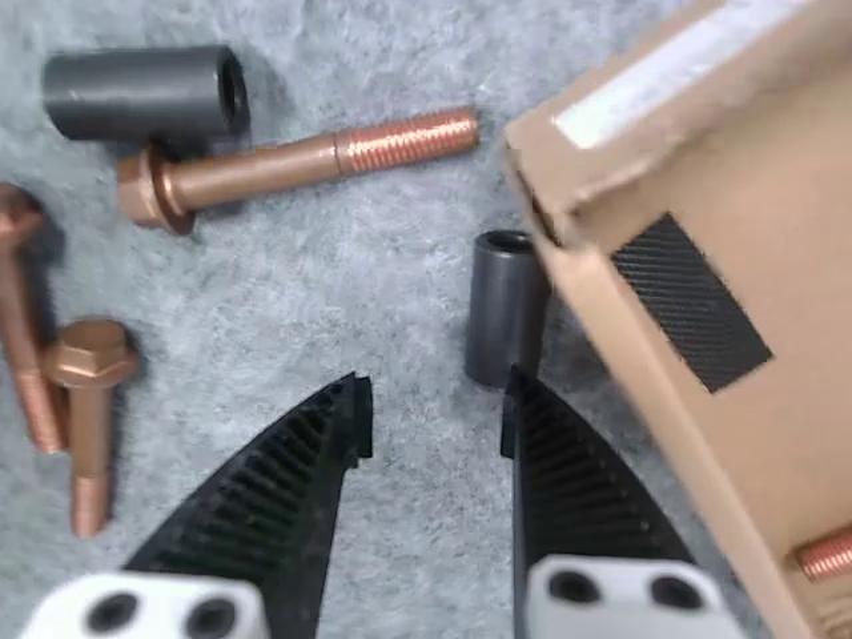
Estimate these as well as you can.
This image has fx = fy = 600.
How far is the dark sleeve @ (506, 326) from where the picture was taken? A rough figure will do.
It's roughly 13 centimetres from the lens.
What size is the dark sleeve @ (506, 326) along its longest edge? A rough figure will do.
Estimated 4 centimetres.
Please give distance of the dark sleeve @ (506, 326) from the copper bolt @ (294, 165). A rough figure will do.
roughly 6 centimetres
Would a 3 centimetres slot accommodate the dark sleeve @ (506, 326) widthwise?
yep
Please report the distance between the lens and the copper bolt @ (294, 165). A rough figure will do.
I'd estimate 12 centimetres.
